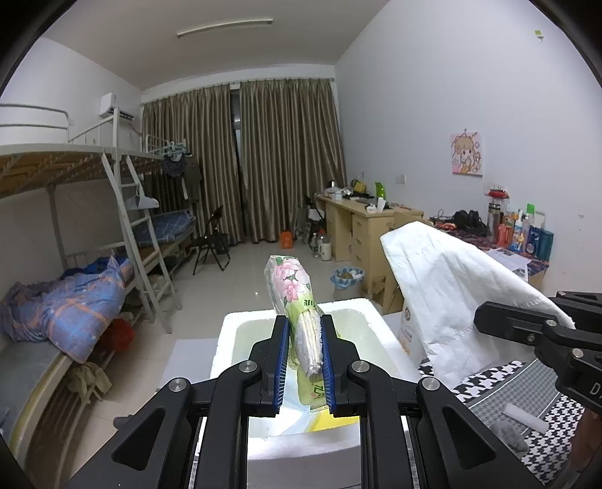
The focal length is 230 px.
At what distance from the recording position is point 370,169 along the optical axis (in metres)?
2.660

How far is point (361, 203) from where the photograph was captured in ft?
7.430

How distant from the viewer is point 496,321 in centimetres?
9.0

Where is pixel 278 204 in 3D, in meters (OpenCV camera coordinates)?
(-0.372, -0.900, 3.544)

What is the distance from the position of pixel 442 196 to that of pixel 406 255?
1772mm

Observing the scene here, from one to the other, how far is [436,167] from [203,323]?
7.365ft

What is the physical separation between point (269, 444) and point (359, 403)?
91mm

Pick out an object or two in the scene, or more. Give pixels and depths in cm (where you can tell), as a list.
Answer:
- white foam box [230,339]: 21.7 cm
- green floral tissue pack [297,301]: 11.8 cm
- white roll [525,414]
- white cloth [444,286]: 11.5 cm

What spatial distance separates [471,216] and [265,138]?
10.005 feet

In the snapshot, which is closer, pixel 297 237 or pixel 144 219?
pixel 144 219

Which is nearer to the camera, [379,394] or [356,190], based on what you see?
[379,394]

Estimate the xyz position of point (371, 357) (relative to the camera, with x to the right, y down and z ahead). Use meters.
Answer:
(0.071, 0.098, 0.218)

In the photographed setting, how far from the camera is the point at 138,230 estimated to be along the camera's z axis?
2.515 meters

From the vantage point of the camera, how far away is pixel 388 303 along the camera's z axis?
1529 millimetres

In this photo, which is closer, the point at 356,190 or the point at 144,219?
the point at 144,219

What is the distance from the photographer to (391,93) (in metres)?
1.765

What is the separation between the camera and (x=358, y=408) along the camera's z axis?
66mm

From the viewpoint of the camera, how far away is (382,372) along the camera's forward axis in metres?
0.075
